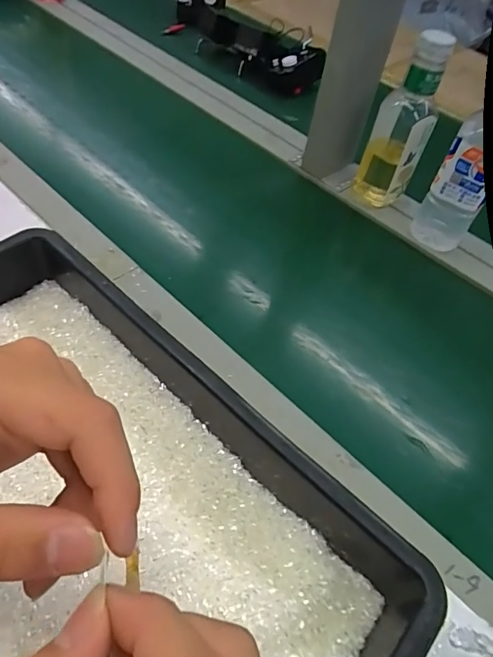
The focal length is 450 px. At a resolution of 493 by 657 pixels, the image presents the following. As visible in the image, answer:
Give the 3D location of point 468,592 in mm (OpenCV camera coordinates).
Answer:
(166, 197, 337)

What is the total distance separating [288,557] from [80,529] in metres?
0.207

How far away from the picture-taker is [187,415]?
35.7 cm

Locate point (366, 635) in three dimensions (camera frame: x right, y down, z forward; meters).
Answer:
(0.075, 0.193, 0.284)

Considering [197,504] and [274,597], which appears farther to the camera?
[197,504]

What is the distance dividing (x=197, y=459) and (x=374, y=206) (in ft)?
1.470

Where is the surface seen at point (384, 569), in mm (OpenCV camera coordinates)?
(91, 159, 299)

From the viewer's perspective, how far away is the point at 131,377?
0.371 meters

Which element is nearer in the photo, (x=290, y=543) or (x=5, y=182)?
(x=290, y=543)

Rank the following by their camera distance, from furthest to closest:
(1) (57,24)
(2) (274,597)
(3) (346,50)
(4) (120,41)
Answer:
(1) (57,24) > (4) (120,41) > (3) (346,50) > (2) (274,597)

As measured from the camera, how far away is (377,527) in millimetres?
272

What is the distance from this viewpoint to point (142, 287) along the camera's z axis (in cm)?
50.2

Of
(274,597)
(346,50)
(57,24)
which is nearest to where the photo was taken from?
(274,597)

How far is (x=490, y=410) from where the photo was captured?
4.648 ft

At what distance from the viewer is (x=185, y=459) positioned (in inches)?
13.30

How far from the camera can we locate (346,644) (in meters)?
0.277

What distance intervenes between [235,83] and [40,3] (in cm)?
46.6

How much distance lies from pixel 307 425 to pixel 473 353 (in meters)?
1.165

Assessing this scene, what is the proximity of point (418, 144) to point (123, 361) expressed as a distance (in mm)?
448

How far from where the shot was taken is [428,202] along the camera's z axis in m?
0.562

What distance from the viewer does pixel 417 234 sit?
23.41 inches

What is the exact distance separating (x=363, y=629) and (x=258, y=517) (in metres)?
0.093

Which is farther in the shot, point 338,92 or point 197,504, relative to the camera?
point 338,92
